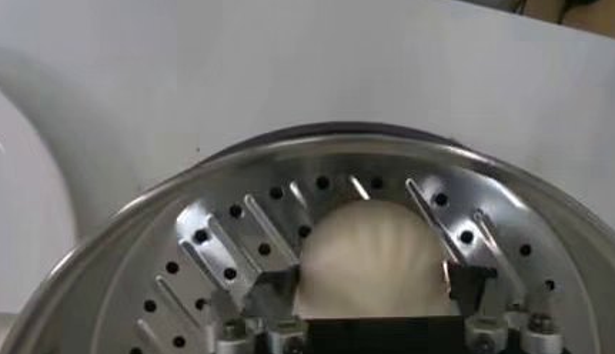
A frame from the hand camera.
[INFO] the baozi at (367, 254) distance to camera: 235 mm.
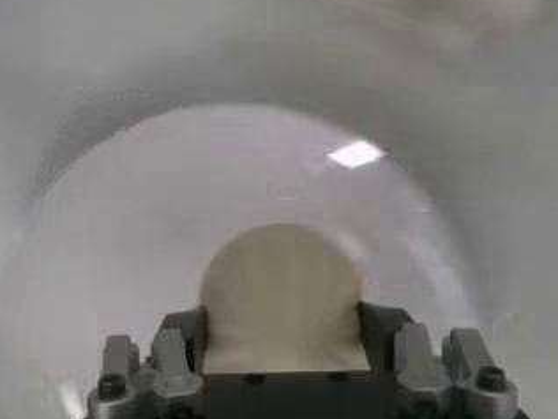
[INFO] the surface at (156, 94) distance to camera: 377 mm.
